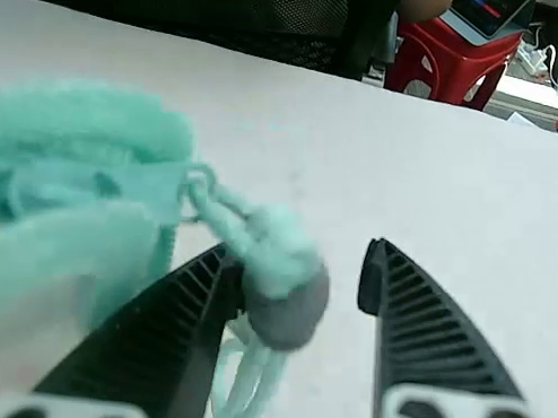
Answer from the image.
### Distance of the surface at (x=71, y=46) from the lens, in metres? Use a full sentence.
Looking through the camera, the surface at (x=71, y=46) is about 0.374 metres away.

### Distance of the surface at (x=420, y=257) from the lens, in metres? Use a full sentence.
Looking through the camera, the surface at (x=420, y=257) is about 0.333 metres away.

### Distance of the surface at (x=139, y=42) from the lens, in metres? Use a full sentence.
Looking through the camera, the surface at (x=139, y=42) is about 0.393 metres away.

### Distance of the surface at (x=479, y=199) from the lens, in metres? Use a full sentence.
Looking through the camera, the surface at (x=479, y=199) is about 0.375 metres away.

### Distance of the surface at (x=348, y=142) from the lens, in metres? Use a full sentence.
Looking through the camera, the surface at (x=348, y=142) is about 0.379 metres away.

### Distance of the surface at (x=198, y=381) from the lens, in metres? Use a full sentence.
Looking through the camera, the surface at (x=198, y=381) is about 0.102 metres away.

